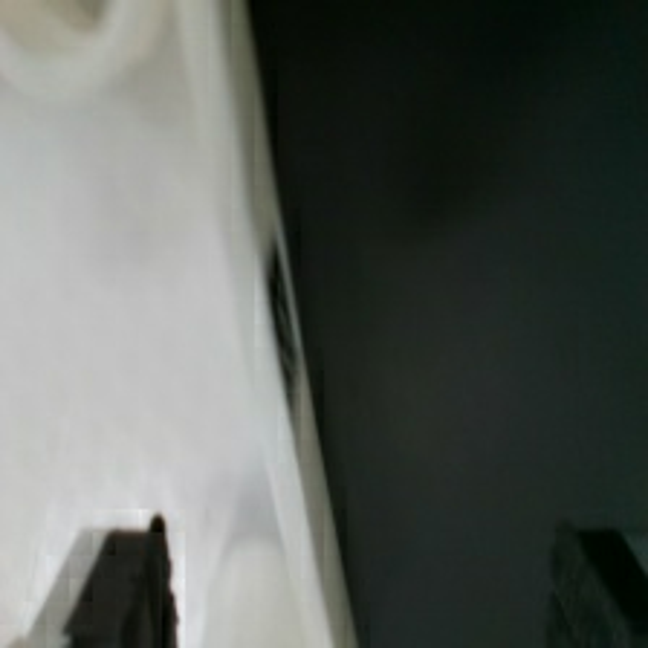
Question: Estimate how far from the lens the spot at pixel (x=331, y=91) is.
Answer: 11.1 cm

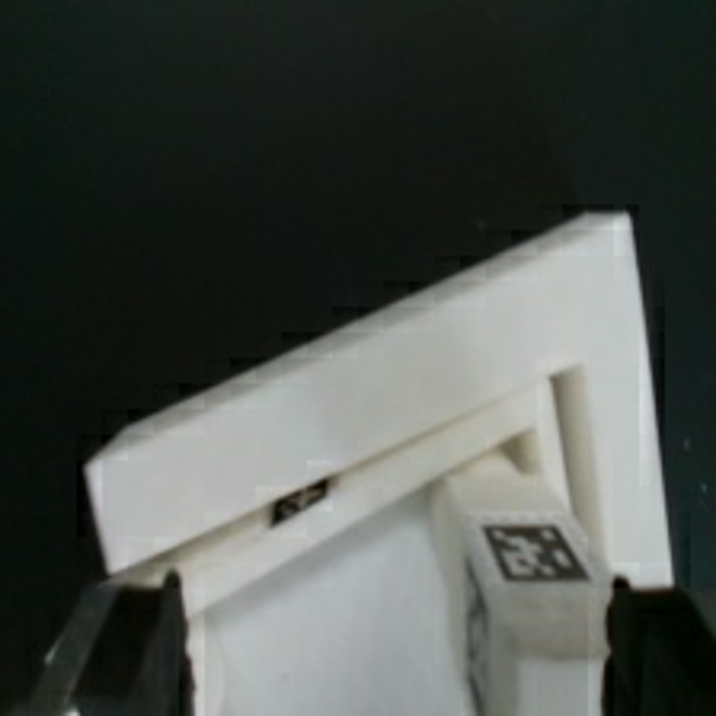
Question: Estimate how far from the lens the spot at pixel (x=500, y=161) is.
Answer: 17.6 cm

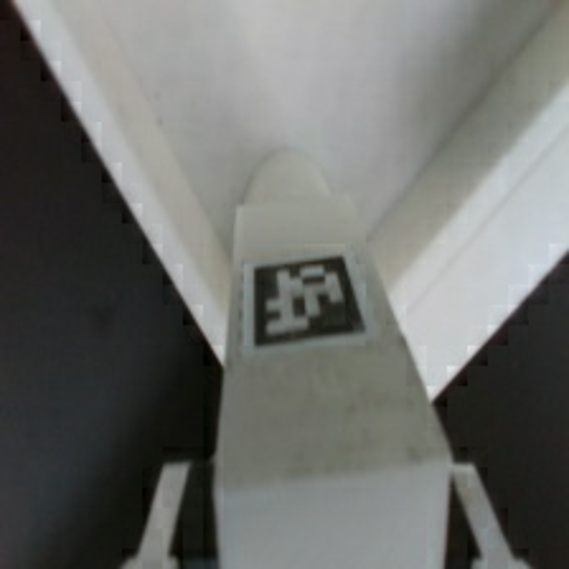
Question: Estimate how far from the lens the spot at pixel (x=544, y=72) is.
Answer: 11.6 cm

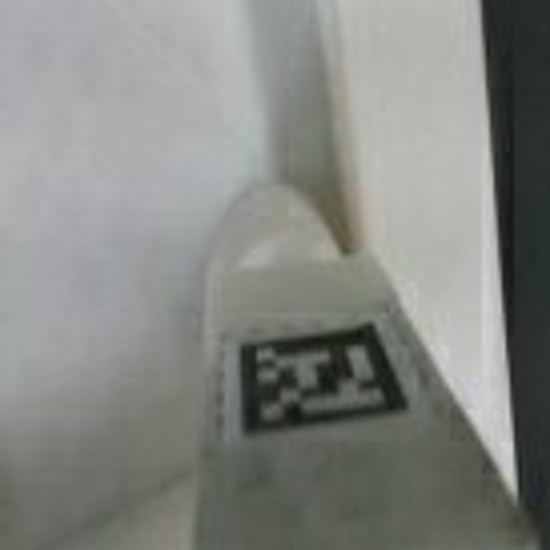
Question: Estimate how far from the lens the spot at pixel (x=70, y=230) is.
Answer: 14.6 cm

